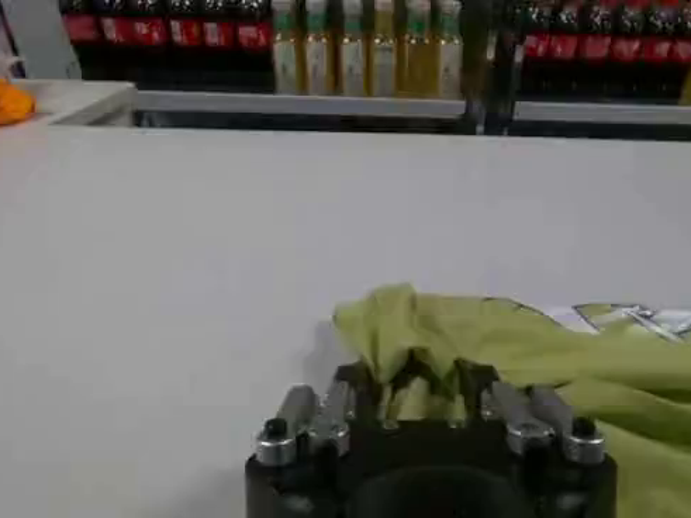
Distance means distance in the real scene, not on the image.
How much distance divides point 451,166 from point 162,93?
80.5 cm

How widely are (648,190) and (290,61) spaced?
831 mm

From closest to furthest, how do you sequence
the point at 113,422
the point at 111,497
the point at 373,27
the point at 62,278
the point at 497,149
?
the point at 111,497, the point at 113,422, the point at 62,278, the point at 497,149, the point at 373,27

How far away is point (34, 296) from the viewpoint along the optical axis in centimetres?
29.2

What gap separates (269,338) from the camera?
25.4 centimetres

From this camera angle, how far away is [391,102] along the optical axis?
104.8 centimetres

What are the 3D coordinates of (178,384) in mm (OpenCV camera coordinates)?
(-79, 60, 227)

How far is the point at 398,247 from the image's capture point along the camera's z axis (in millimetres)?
337

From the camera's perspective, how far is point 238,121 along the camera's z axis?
1.271m

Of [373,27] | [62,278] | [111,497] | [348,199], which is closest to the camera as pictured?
[111,497]

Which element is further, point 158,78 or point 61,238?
point 158,78

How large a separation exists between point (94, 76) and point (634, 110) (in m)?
1.234

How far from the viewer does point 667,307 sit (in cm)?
26.7

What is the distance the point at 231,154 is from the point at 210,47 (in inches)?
25.82

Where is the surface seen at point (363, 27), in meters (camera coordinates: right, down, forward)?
(0.042, -0.506, 1.019)

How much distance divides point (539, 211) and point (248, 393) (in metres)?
0.285

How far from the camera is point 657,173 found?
0.456m

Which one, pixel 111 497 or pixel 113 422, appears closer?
pixel 111 497

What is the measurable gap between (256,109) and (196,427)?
97.3 cm

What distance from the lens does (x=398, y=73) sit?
3.455 feet

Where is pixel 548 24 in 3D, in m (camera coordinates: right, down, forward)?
(0.446, -0.516, 0.987)

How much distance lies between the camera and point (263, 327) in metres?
0.262

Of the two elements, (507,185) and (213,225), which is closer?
(213,225)
